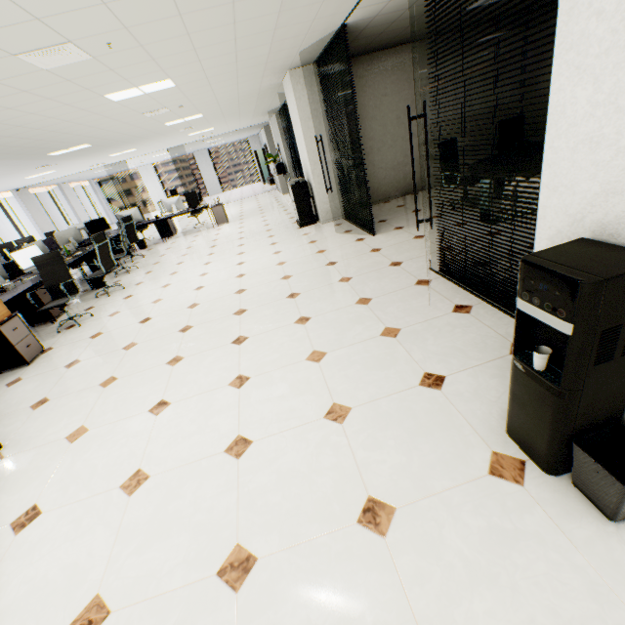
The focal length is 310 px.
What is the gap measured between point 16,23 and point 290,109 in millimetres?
5482

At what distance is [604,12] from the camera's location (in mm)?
1092

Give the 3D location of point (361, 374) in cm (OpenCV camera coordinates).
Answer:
(41, 51, 259)

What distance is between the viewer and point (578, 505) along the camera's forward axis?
1.46m

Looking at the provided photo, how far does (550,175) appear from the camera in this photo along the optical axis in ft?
4.83

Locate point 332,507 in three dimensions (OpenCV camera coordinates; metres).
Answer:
(0.11, 1.07, 1.72)

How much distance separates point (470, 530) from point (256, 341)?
2.51 m

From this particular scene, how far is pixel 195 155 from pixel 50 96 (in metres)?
20.6

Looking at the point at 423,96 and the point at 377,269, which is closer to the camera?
the point at 377,269

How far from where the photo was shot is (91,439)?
269cm

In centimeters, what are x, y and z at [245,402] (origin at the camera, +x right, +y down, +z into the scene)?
(-56, 76, 263)

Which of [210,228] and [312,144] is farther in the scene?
[210,228]

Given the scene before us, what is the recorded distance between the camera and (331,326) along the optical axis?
3.35 metres

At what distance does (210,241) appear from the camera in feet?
28.8

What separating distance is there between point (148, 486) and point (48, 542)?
61 cm

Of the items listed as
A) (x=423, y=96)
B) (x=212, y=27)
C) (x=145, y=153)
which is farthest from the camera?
(x=145, y=153)

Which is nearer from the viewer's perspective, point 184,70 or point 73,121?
point 184,70

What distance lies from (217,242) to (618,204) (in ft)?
27.1

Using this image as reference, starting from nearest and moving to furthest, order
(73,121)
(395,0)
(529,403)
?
(529,403) → (395,0) → (73,121)

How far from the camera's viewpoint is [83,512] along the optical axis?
81.7 inches

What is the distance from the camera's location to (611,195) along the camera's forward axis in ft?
4.09

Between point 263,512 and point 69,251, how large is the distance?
870 cm

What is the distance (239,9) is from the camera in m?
3.05
